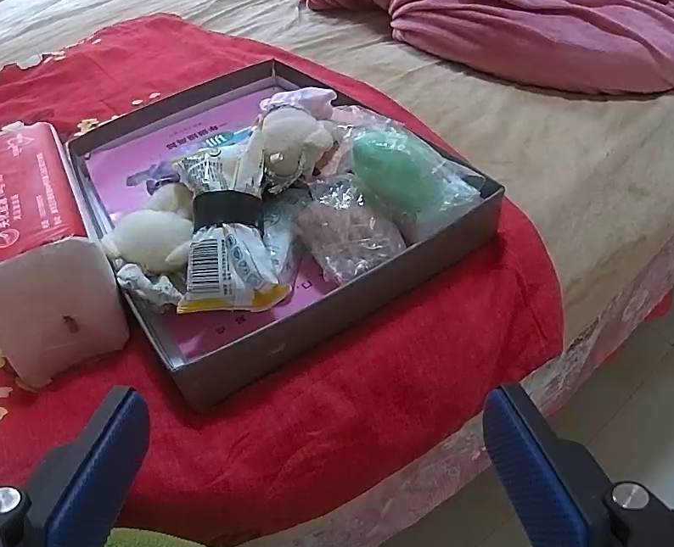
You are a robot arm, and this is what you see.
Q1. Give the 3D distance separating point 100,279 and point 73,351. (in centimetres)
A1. I'd say 5.2 cm.

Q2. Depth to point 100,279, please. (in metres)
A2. Maybe 0.263 m.

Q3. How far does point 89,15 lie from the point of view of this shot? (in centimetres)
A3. Somewhere near 94.0 cm.

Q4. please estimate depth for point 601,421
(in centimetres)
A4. Its depth is about 71.6 cm.

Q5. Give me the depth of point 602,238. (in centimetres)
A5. 37.0 cm, roughly.

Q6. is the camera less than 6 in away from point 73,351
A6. no

